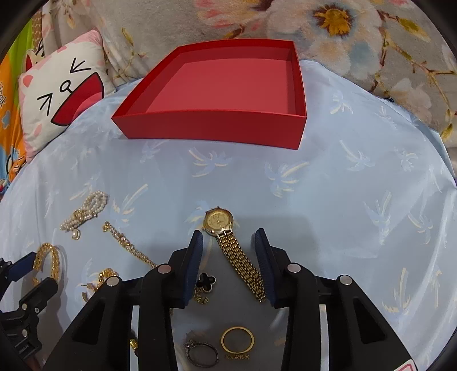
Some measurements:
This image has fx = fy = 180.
Question: Find the depth of the gold watch at (232, 246). Use a full sentence.
Answer: The camera sees the gold watch at (232, 246) at a depth of 4.8 inches.

Question: Find the depth of the black clover charm at (207, 282). Use a full sentence.
Answer: The camera sees the black clover charm at (207, 282) at a depth of 4.2 inches.

Question: Find the depth of the spot at (326, 175). Use a full sentence.
Answer: The camera sees the spot at (326, 175) at a depth of 6.1 inches.

Question: Find the depth of the spot at (156, 192). Use a full sentence.
Answer: The camera sees the spot at (156, 192) at a depth of 6.3 inches.

Question: Find the depth of the spot at (253, 287). Use a full sentence.
Answer: The camera sees the spot at (253, 287) at a depth of 4.1 inches.

Question: Find the depth of the spot at (311, 87). Use a full sentence.
Answer: The camera sees the spot at (311, 87) at a depth of 8.7 inches.

Question: what is distance of the spot at (301, 56) to the camera
Use a full sentence.
Answer: The depth at the spot at (301, 56) is 9.6 inches.

Question: What's the range from the camera to the spot at (318, 196)? Use a full sentence.
Answer: From the lens, the spot at (318, 196) is about 5.6 inches away.

